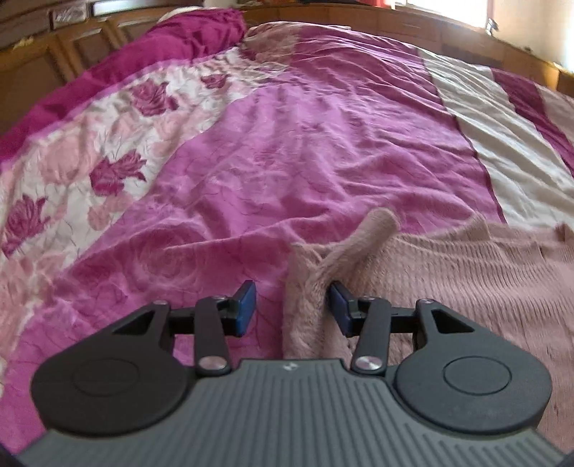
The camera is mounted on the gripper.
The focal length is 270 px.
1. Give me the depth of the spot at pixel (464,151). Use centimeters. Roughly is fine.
About 33 centimetres.
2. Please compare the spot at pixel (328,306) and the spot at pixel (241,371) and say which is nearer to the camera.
The spot at pixel (241,371).
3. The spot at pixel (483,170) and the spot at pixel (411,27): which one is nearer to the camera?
The spot at pixel (483,170).
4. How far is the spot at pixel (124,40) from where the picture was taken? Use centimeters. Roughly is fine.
About 70 centimetres.
